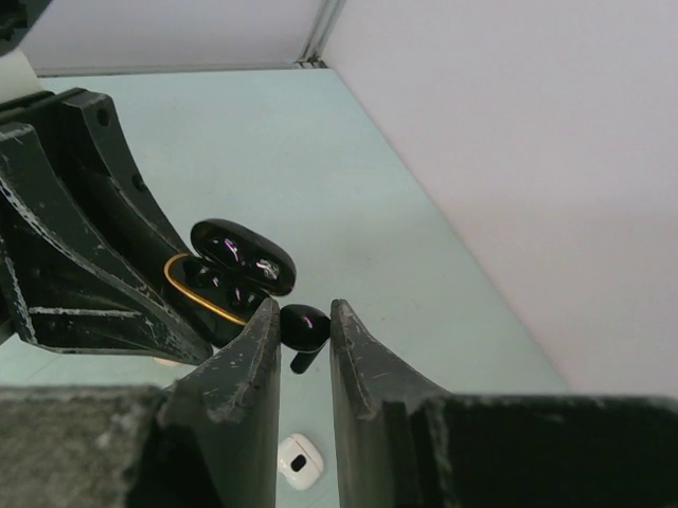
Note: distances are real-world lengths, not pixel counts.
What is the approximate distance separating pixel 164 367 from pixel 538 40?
648 mm

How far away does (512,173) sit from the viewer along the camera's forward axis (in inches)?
28.63

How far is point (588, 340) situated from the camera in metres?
0.70

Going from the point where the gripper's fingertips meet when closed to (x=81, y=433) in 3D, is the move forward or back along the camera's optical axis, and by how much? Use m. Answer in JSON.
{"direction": "back", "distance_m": 0.118}

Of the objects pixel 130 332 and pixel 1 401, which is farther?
pixel 130 332

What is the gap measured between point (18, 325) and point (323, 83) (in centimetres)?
83.1

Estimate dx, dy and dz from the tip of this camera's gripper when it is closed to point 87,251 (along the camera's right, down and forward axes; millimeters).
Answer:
(-90, -19, 28)

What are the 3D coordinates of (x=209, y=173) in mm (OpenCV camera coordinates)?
(-193, -120, 665)

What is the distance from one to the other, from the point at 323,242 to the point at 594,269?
389mm

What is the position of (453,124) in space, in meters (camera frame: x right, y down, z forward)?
(0.192, -0.219, 0.782)

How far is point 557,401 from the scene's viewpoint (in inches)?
1.37

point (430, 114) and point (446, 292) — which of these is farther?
point (430, 114)

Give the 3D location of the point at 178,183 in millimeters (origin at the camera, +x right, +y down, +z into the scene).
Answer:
(-228, -100, 631)

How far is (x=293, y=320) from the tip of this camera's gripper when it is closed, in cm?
0.7

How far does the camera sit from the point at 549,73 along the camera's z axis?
646 mm

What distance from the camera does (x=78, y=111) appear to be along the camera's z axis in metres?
0.18

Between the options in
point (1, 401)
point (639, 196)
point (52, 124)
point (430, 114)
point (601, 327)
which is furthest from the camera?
point (430, 114)

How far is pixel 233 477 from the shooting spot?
0.185 ft

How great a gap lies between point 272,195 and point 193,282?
51.6 cm

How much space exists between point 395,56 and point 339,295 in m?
0.47

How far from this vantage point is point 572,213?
674 mm

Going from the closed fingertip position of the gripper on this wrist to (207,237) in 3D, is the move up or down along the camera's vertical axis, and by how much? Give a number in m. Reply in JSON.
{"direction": "up", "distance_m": 0.026}

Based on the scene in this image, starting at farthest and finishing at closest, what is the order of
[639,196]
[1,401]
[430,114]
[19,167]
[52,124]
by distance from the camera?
[430,114] → [639,196] → [52,124] → [19,167] → [1,401]

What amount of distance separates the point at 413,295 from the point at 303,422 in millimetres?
273

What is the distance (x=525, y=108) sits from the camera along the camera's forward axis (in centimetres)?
68.4

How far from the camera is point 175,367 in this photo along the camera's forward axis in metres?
0.49

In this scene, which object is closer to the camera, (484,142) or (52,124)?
(52,124)
